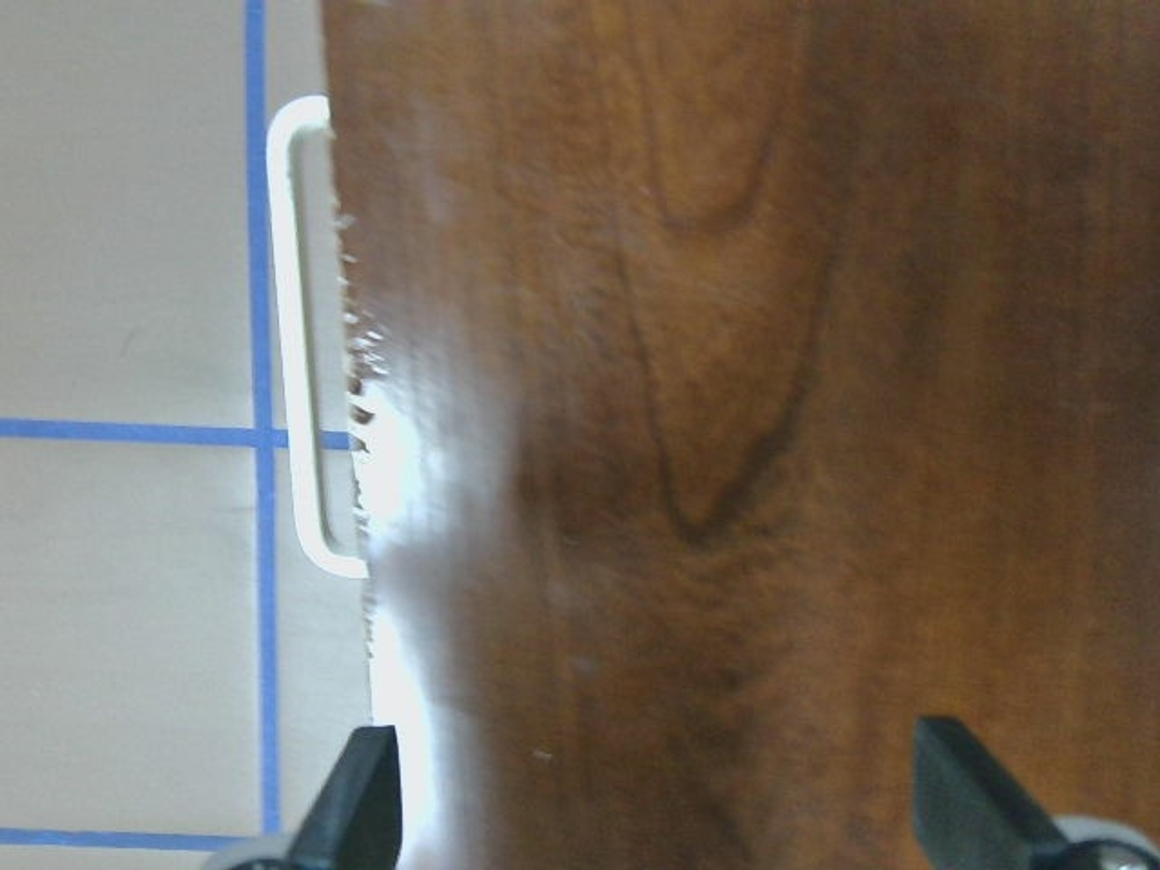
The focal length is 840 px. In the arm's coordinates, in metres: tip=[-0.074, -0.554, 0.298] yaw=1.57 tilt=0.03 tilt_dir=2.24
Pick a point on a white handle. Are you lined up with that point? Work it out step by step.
White handle: at (303, 116)
Where the gripper would land: (619, 598)
Error right in the image: about -0.103 m
Error up in the image: about 0.157 m
Image right, in the arm's axes = (cos(yaw), sin(yaw)) = (cos(1.57), sin(1.57)) = (0.001, 1.000)
Image up, in the arm's axes = (-sin(yaw), cos(yaw)) = (-1.000, 0.001)
Move = error right * image right + error up * image up = -0.103 * (0.001, 1.000) + 0.157 * (-1.000, 0.001) = (-0.157, -0.103) m
New position = tip + move = (-0.074, -0.554) + (-0.157, -0.103) = (-0.231, -0.657) m
Length of the move = sqrt((-0.157)^2 + (-0.103)^2) = 0.188 m
Lined up (within 0.02 m)? 0.188 >= 0.02, so no
